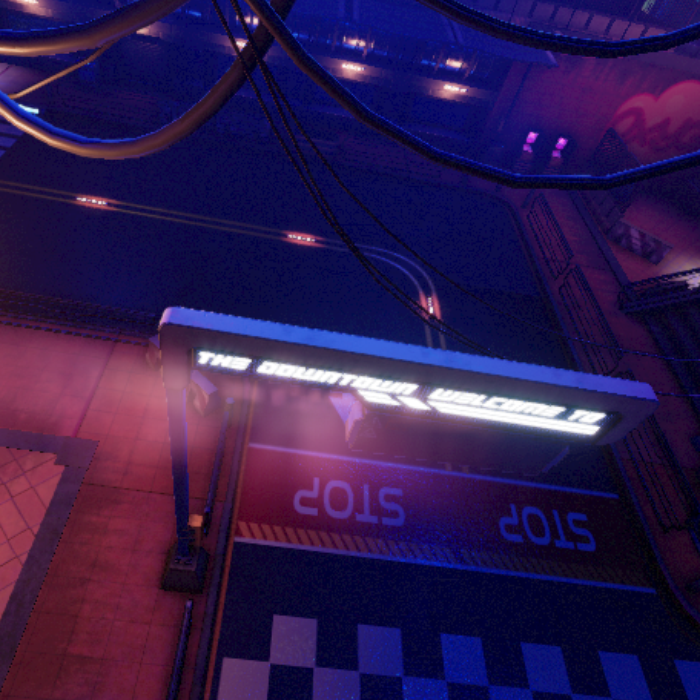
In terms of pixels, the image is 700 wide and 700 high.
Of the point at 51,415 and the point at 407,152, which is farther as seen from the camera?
the point at 407,152

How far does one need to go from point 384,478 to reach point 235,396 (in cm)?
458

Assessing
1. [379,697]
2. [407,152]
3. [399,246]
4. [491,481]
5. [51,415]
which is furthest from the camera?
[407,152]

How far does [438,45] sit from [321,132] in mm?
6602

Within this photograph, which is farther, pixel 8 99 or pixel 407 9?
pixel 407 9

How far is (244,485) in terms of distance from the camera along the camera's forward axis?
11631mm

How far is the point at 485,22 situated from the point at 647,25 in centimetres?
2593

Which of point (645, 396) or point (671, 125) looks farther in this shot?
point (671, 125)

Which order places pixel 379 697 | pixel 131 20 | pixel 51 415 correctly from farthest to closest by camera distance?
1. pixel 51 415
2. pixel 379 697
3. pixel 131 20

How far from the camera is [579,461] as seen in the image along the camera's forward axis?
1486 cm

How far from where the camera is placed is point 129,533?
32.6ft

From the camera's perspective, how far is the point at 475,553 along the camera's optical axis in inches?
469

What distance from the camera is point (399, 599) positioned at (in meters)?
10.7

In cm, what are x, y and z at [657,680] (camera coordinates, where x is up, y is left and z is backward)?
(-729, -669, -1087)

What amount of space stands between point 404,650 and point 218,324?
8.67 m

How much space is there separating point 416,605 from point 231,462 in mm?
5419

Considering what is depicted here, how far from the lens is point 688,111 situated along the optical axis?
2699 centimetres

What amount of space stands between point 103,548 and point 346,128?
23.9 m

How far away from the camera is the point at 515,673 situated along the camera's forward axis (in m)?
10.2

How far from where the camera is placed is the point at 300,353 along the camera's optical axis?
4.98 metres

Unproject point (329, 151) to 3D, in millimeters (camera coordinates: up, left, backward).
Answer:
(9161, 1116, -24025)

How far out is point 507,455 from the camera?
6257 millimetres

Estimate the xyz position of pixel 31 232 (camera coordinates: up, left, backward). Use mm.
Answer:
(3986, 10956, -16235)
